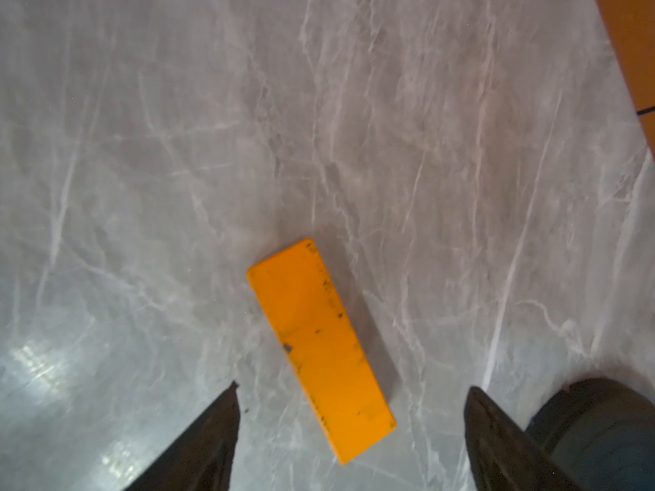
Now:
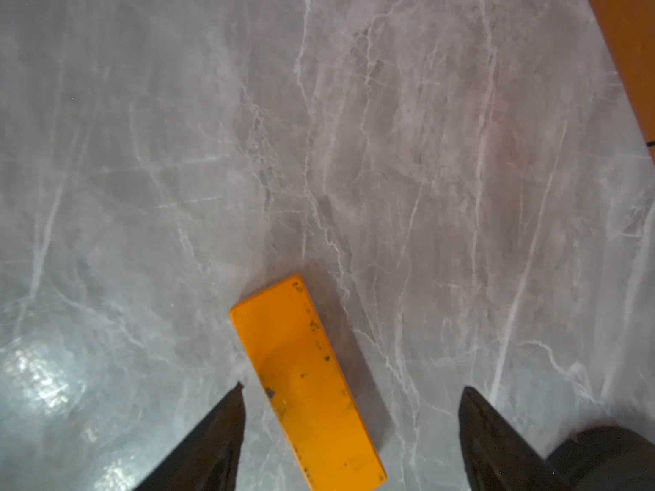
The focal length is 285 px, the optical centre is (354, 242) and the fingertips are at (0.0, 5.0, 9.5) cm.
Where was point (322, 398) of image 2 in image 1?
[336, 352]
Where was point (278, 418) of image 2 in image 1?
[296, 371]
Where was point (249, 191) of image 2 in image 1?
[259, 158]
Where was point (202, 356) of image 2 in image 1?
[219, 318]
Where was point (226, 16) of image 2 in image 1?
out of view
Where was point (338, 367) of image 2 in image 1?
[350, 324]
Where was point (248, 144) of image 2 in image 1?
[257, 112]
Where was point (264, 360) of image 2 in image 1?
[280, 318]
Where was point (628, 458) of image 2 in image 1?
[614, 403]
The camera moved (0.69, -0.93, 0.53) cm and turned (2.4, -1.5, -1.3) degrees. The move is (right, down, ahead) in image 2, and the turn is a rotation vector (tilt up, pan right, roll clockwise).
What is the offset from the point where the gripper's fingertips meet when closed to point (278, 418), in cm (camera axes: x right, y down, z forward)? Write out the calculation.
Same point in image 1: (296, 371)
Lens distortion: small
Corrected for the turn = (296, 371) rotated by (-2.4, 1.5, 1.3) degrees = (300, 384)
Parallax in y = 384 - 418 = -34 px
Pixels from centre = 384 - 242 = 142 px
Depth = (focal length * move down - pixels from centre * move ahead) / parallax = (285 * (-0.93) - 142 * 0.53) / (-34) = (-265.05 - 75.26) / (-34) = -340.31 / (-34) = 10.0 cm
Right of the camera ≈ -2.7 cm
Down from the camera ≈ 5.8 cm
From the fingertips = (right, down, depth) - fingertips = (-2.7, 5.8, 10.0) - (0.0, 5.0, 9.5) = (-2.7, 0.8, 0.5) cm
Between the fingers? maybe
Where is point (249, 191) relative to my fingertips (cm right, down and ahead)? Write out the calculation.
Same point in image 1: (259, 158)
Lens distortion: small, but non-square pixels can throw off triangulation
Depth by eye ≈ 11.7 cm
Right of the camera = (x - centre x) * depth / focal length = (249 - 354) * 11.7 / 285 = -4.3 cm
Down from the camera = (y - centre y) * depth / focal length = (191 - 242) * 11.7 / 285 = -2.1 cm
From the fingertips = (right, down, depth) - fingertips = (-4.3, -2.1, 11.7) - (0.0, 5.0, 9.5) = (-4.3, -7.1, 2.2) cm
Between the fingers? no
